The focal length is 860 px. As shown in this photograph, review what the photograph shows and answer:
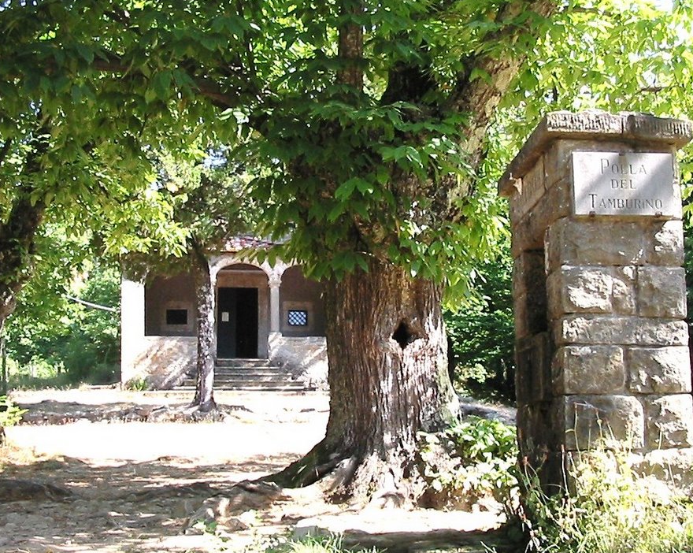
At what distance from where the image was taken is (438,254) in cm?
720

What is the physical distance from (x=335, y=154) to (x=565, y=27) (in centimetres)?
230

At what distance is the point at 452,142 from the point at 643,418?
2814 mm

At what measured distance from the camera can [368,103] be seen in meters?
6.69

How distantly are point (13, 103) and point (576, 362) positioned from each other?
404cm

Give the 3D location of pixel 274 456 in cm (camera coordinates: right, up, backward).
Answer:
(-106, -264, -1255)

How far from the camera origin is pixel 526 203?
552 centimetres

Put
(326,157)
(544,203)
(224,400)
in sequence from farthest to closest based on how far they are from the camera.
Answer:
(224,400)
(326,157)
(544,203)

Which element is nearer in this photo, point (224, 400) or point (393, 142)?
point (393, 142)

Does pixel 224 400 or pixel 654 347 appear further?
pixel 224 400

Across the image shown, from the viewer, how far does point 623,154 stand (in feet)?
15.6

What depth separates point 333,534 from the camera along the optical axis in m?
5.16

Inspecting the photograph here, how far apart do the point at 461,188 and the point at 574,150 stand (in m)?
2.83

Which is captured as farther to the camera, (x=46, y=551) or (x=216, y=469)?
(x=216, y=469)

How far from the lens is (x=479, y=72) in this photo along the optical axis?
7.09 meters

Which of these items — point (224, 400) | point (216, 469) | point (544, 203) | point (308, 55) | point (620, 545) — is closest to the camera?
point (620, 545)

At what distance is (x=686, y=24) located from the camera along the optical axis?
27.8ft

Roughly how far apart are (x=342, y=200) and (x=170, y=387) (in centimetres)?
2002

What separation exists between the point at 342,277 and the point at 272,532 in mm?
2260

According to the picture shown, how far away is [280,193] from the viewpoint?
22.8ft

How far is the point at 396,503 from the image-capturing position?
7.14 m

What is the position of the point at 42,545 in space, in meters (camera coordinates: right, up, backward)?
(-2.17, -1.92, -6.08)

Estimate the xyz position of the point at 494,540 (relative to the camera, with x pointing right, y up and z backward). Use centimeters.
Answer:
(87, -155, -505)
